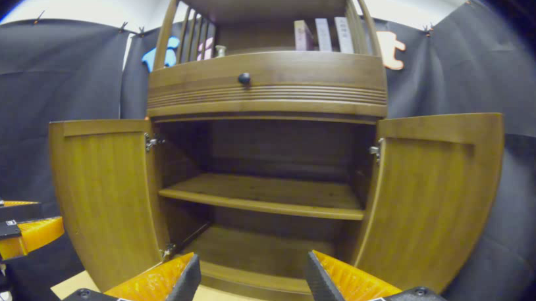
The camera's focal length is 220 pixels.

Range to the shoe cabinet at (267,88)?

about 0.421 metres

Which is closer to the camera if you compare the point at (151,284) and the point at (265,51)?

the point at (151,284)

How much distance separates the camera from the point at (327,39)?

about 0.611 metres

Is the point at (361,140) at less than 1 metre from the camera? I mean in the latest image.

yes

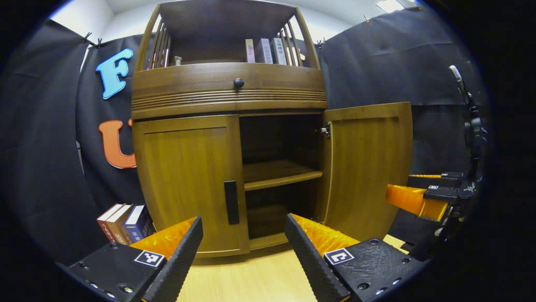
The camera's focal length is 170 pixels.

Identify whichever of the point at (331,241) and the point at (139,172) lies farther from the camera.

the point at (139,172)

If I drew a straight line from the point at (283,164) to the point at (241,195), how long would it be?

about 0.286 metres

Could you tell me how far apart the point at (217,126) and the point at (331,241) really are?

about 0.354 metres

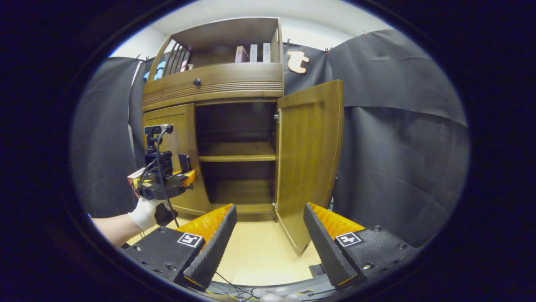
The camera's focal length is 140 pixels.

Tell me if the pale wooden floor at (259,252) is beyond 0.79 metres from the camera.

no

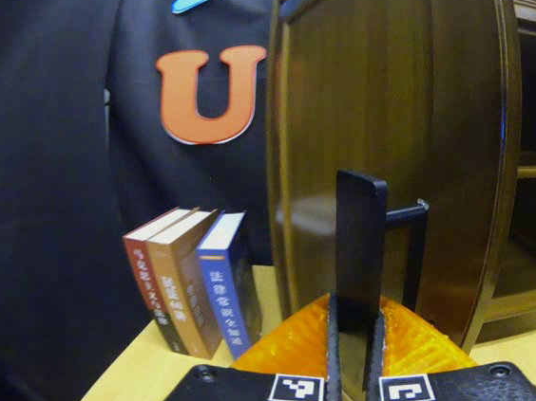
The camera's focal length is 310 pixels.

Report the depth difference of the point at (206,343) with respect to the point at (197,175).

about -0.365 metres

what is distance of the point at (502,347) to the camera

about 0.357 metres

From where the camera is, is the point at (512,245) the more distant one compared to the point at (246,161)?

no

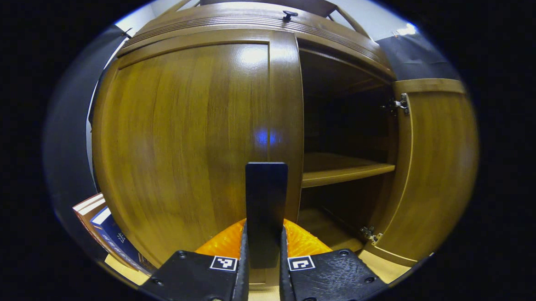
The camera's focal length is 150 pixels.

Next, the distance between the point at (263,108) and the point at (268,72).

about 0.046 metres

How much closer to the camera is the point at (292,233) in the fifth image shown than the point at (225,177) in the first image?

0.623 metres

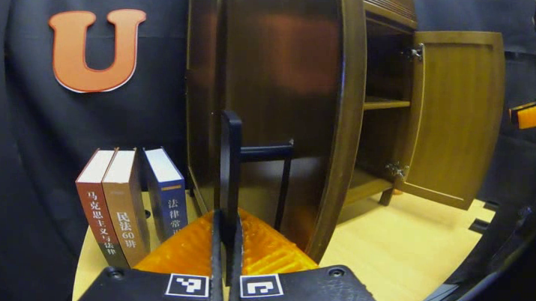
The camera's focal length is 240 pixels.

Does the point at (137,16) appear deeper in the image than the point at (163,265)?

yes

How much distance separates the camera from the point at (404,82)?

about 0.569 metres

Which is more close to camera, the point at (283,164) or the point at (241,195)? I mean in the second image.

the point at (241,195)

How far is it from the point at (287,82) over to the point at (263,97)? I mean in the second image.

about 0.093 metres

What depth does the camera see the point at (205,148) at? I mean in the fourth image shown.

about 0.803 metres

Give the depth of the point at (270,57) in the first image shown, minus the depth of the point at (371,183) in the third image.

-0.192 metres

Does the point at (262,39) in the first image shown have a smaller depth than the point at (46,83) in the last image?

no

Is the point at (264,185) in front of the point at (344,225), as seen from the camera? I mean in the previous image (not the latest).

yes

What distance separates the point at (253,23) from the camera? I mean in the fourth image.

about 0.686 metres

